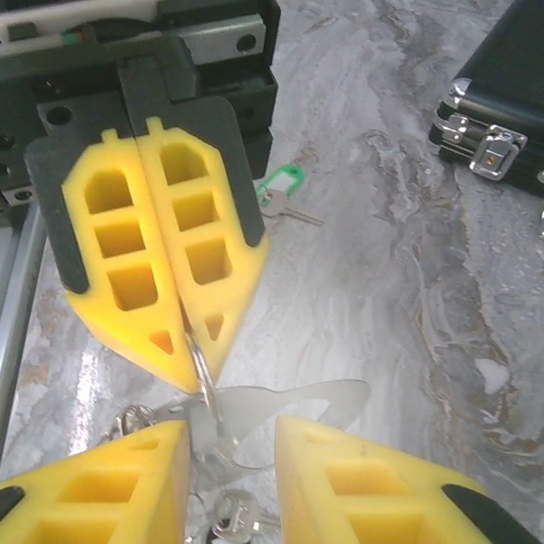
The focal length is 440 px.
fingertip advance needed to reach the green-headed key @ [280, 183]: 28.4 centimetres.
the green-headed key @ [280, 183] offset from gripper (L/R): 4.2 centimetres right.
